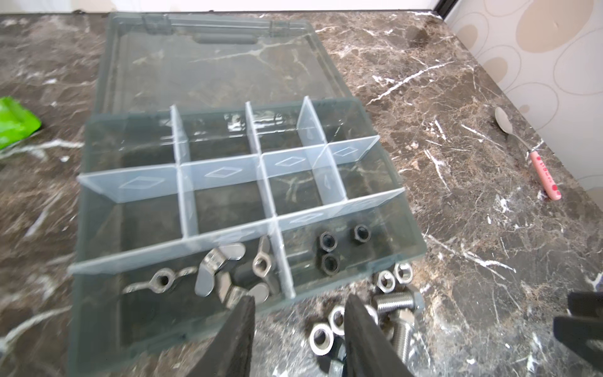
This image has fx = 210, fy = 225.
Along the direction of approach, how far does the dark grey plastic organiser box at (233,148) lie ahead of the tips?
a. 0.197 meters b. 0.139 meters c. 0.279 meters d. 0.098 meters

a.

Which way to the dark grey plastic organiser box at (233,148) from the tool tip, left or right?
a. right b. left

b.

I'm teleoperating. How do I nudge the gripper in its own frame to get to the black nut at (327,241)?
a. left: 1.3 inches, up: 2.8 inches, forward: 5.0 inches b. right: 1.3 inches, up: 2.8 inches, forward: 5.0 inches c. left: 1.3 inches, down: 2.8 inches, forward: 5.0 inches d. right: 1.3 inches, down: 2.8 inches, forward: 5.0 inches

d.

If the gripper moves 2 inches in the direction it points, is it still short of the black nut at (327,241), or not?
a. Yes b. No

a.

